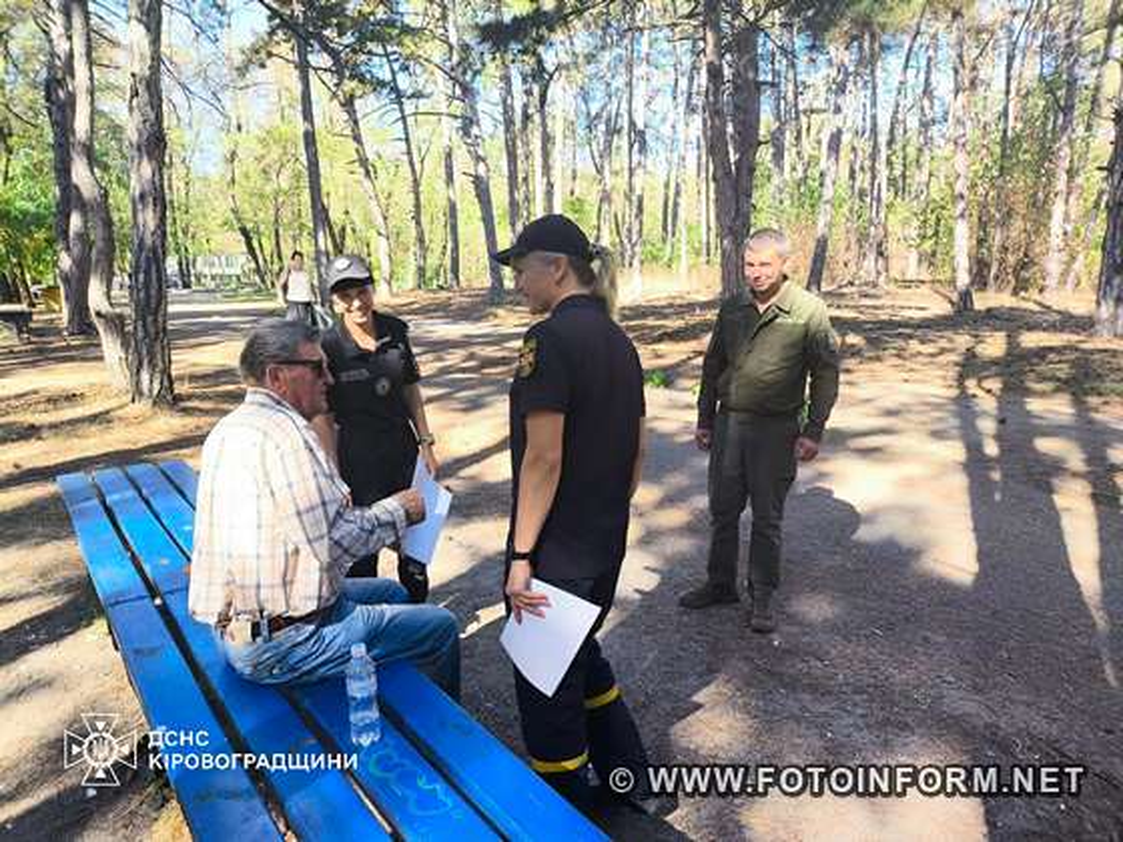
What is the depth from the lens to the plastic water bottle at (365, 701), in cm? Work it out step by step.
Edge pixels: (356, 643), (366, 748)
Actual size across the line of sight ~ 30.7 cm
Apparent size = sqrt((366 - 356)**2 + (748 - 643)**2) = 105 px
Focal length ~ 740 px
Depth = focal length * actual size / apparent size = 740 * 30.7 / 105 = 216.4 cm
